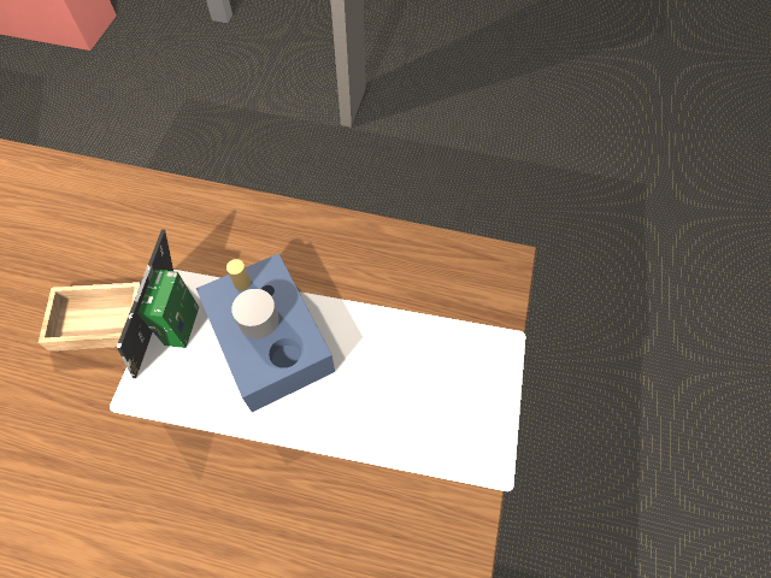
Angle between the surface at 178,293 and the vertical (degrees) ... 0
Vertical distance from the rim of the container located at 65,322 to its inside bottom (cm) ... 2
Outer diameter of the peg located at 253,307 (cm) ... 5
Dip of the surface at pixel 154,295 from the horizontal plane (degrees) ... 0
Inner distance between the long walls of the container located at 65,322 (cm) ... 7
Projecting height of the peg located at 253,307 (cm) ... 4
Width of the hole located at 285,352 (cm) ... 4
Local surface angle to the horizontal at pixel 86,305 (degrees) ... 0
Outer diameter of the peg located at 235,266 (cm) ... 2
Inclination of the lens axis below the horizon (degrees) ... 61
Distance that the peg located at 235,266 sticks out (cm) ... 4
